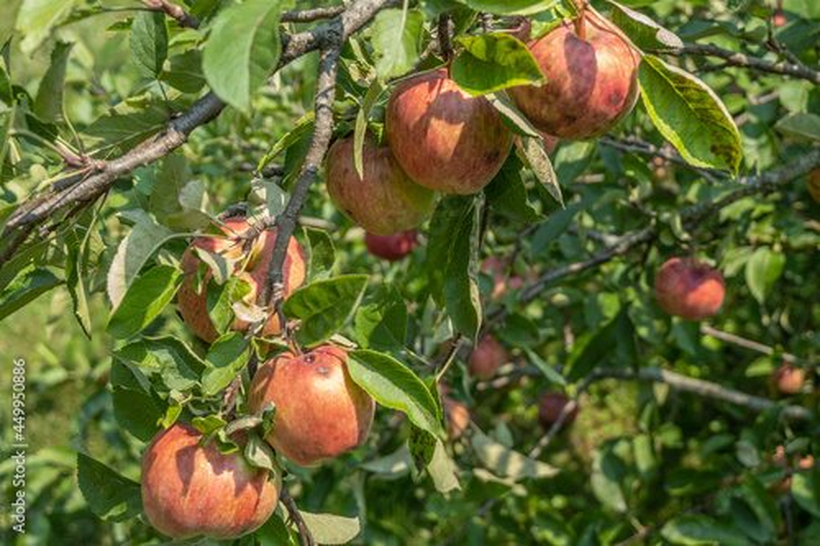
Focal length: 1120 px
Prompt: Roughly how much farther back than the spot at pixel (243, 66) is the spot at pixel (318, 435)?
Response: Roughly 10.0 centimetres.

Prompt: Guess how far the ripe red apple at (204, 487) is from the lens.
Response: Roughly 60.1 centimetres.

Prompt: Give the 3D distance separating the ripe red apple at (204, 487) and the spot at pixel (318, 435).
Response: Roughly 6.7 centimetres.

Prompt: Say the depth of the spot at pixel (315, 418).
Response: Roughly 60.0 centimetres.

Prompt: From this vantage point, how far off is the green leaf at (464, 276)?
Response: Roughly 64.3 centimetres.

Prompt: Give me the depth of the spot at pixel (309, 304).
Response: Roughly 58.7 centimetres.

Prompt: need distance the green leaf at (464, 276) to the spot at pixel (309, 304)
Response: Roughly 10.2 centimetres.

